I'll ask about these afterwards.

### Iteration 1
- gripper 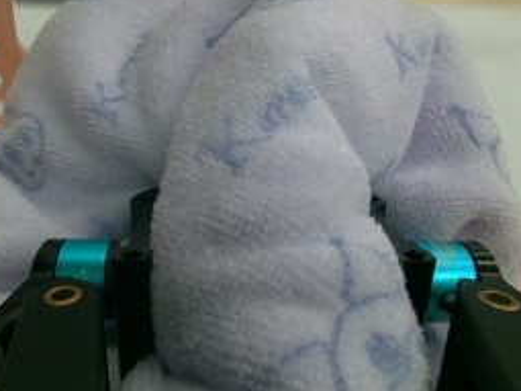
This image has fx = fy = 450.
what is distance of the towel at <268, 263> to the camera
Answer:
The camera is 0.069m from the towel at <268, 263>.

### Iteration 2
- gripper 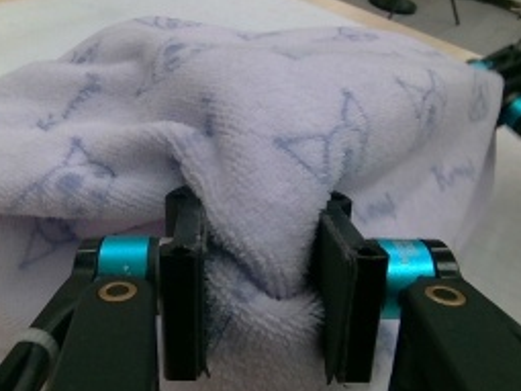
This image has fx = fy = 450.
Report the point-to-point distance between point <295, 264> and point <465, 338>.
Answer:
It comes to 0.034m.
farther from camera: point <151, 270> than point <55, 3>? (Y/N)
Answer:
N.

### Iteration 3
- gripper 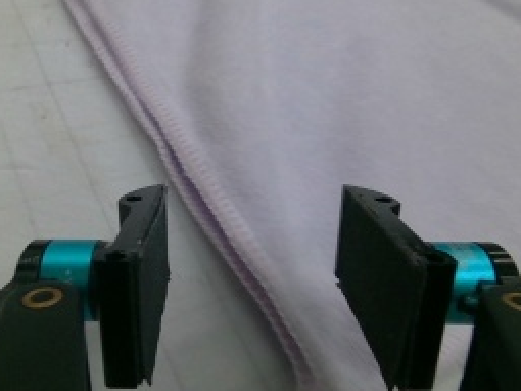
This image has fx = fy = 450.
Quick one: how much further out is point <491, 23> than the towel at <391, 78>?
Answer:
Looks like 0.083m.

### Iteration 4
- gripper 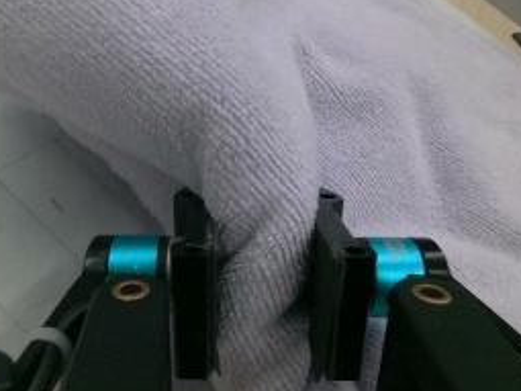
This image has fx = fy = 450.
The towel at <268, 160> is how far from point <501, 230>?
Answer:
Roughly 0.090m in a straight line.
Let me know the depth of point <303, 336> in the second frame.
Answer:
The depth is 0.088m.
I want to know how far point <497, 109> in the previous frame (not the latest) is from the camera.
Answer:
Its depth is about 0.244m.

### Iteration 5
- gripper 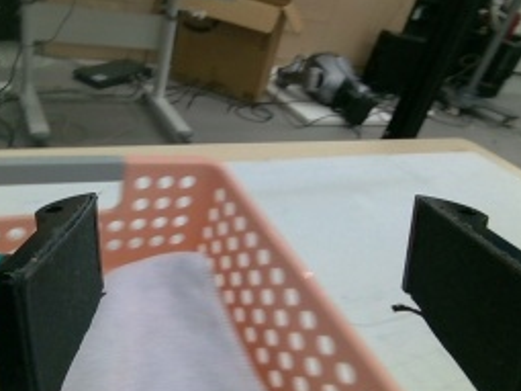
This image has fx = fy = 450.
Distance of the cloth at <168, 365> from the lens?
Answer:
Somewhere near 0.243m.
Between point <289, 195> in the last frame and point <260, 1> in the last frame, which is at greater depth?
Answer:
Point <260, 1> in the last frame lies farther out.
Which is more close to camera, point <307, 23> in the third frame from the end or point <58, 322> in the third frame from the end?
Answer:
I'd say point <58, 322> in the third frame from the end.
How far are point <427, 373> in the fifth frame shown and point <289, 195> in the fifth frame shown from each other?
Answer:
Straight line: 0.209m.
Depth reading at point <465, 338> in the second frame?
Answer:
That's 0.065m.
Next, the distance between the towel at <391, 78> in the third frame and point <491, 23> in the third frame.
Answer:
roughly 0.132m
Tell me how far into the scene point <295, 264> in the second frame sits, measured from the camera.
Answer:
That's 0.091m.
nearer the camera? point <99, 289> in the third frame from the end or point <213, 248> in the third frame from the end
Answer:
Point <99, 289> in the third frame from the end is closer.
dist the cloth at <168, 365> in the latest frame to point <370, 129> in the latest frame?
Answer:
2.498m
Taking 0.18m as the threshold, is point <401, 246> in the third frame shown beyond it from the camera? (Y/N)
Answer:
N.
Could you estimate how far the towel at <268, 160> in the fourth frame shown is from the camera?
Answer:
It's 0.081m away.
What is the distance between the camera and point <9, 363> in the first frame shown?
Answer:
Roughly 0.054m from the viewpoint.
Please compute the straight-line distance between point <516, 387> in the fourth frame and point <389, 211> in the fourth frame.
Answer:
I get 0.073m.
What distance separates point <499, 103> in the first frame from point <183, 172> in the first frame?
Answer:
Just about 0.349m.
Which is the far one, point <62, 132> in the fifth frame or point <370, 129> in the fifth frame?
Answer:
Point <370, 129> in the fifth frame is farther.
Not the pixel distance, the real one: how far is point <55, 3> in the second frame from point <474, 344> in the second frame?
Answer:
My estimate is 0.412m.
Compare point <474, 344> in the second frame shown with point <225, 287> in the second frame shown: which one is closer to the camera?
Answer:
Point <474, 344> in the second frame shown is closest.
